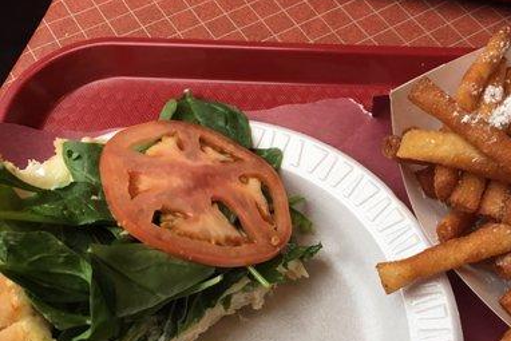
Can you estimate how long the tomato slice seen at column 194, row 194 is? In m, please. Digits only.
0.082

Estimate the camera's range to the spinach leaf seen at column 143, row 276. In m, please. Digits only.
0.432

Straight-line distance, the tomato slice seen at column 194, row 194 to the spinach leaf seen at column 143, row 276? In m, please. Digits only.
0.039

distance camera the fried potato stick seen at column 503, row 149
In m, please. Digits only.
0.431

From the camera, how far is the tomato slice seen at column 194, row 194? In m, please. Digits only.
0.448

